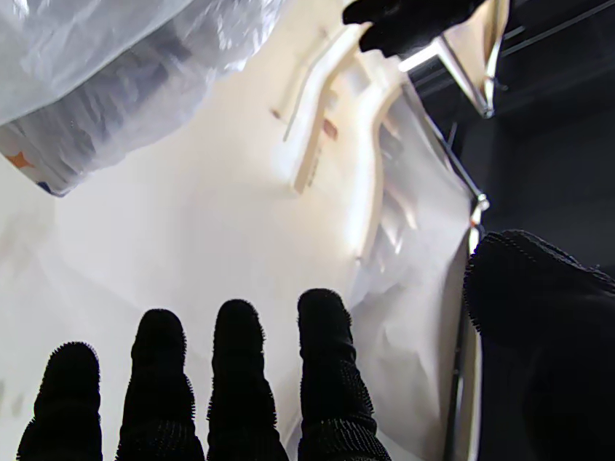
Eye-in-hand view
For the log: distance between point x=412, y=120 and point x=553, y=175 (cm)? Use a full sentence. Point x=412, y=120 and point x=553, y=175 sit about 208.7 cm from each other.
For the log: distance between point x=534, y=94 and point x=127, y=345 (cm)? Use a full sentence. Point x=534, y=94 and point x=127, y=345 sit about 348.9 cm from each other.
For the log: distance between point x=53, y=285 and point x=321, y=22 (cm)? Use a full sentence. Point x=53, y=285 and point x=321, y=22 sit about 79.2 cm from each other.
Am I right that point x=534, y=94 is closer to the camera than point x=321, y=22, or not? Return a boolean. False
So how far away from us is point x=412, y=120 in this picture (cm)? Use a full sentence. The scene depth at point x=412, y=120 is 117.5 cm.
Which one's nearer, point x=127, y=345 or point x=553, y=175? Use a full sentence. Depth-wise, of point x=127, y=345 and point x=553, y=175, the nearer is point x=127, y=345.
